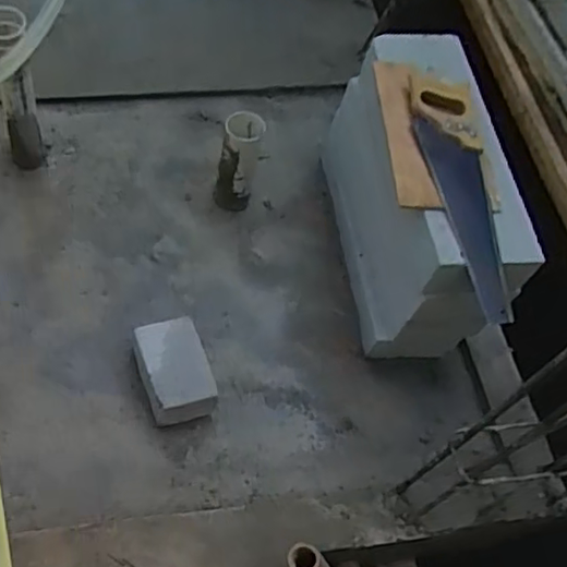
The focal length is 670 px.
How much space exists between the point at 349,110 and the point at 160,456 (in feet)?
3.064

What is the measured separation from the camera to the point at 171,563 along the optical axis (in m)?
1.237

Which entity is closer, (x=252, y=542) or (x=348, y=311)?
(x=252, y=542)

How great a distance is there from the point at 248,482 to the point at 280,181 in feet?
2.693

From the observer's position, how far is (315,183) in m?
1.835

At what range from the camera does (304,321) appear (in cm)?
165.0

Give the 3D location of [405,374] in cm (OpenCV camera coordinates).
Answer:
(26.9, 21.7, 160.7)

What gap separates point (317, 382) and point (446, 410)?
285 mm

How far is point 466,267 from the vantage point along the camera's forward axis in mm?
1296

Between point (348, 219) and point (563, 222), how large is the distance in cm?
69.9

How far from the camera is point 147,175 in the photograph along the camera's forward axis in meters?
1.693

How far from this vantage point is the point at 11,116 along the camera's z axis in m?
1.682

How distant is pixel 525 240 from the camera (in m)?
1.354

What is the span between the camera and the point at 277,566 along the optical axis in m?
1.264

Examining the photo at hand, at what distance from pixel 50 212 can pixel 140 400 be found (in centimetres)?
60.8

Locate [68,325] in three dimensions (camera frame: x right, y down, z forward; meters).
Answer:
(-0.512, 0.098, 1.527)

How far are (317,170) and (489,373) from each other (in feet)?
2.204

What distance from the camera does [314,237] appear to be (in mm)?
1791

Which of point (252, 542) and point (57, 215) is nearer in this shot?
point (252, 542)

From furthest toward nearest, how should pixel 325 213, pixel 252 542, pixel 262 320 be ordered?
pixel 325 213, pixel 262 320, pixel 252 542

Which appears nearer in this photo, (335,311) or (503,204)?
(503,204)

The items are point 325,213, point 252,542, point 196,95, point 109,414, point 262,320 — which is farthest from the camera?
point 196,95

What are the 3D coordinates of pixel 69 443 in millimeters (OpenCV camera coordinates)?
(-462, 341, 1360)
